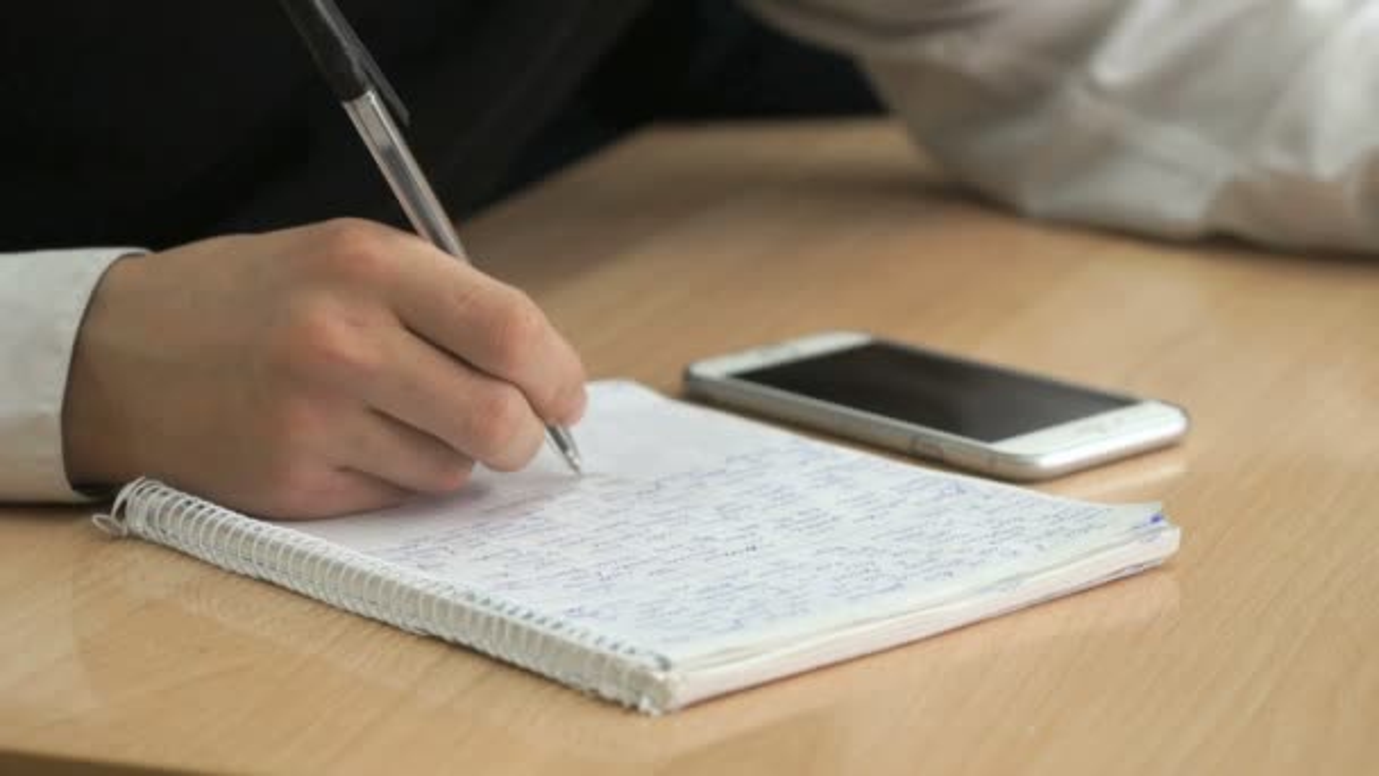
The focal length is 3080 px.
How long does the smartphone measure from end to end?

Around 14.0 cm.

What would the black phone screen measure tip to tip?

Around 11.5 cm.

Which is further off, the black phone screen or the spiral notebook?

The black phone screen.

